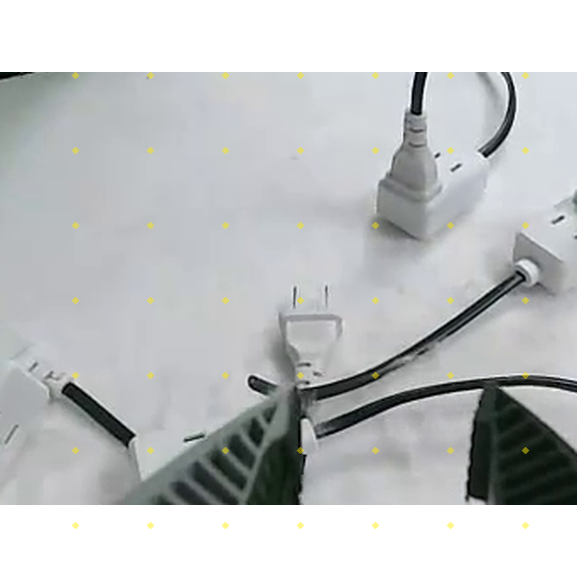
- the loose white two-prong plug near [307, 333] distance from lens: 25.9 cm.
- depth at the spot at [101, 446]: 24.1 cm.
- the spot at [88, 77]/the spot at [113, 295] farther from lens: The spot at [88, 77].
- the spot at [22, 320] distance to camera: 27.2 cm.
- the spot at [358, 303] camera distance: 26.7 cm.
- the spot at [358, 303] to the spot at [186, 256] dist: 6.6 cm.
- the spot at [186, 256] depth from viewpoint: 28.4 cm.
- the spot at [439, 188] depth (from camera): 27.9 cm.
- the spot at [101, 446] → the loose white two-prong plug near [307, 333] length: 7.4 cm.
